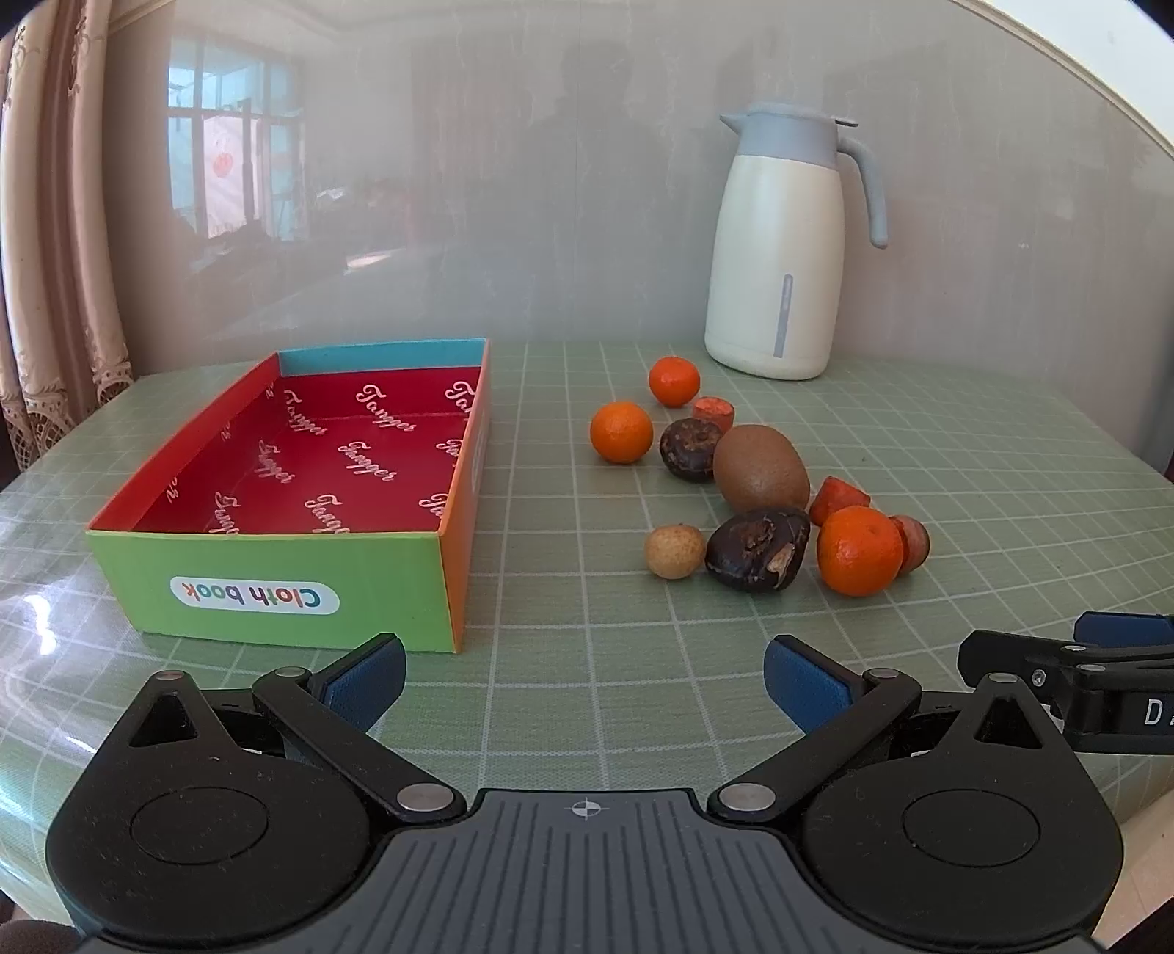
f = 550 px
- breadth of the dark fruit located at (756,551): 4.5cm
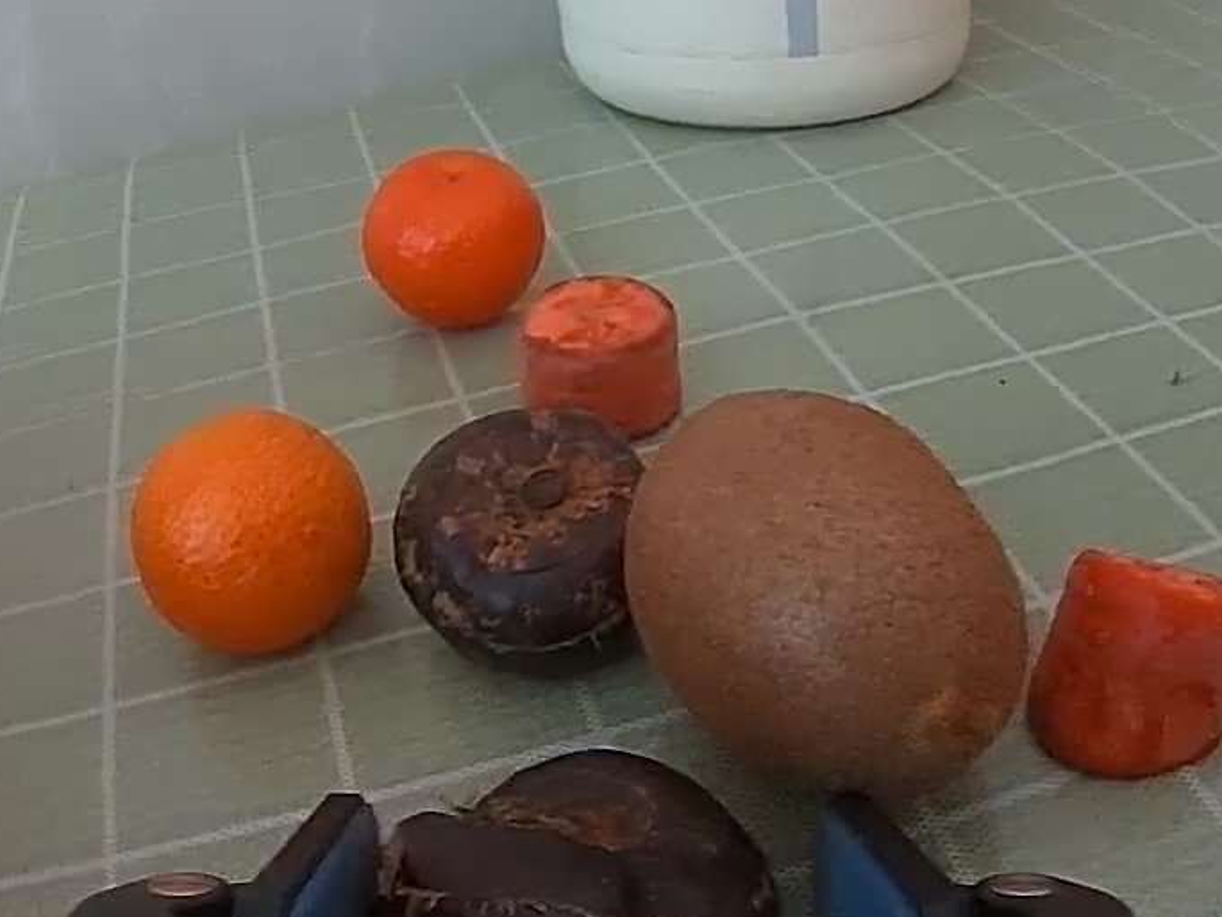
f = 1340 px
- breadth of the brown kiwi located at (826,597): 5.7cm
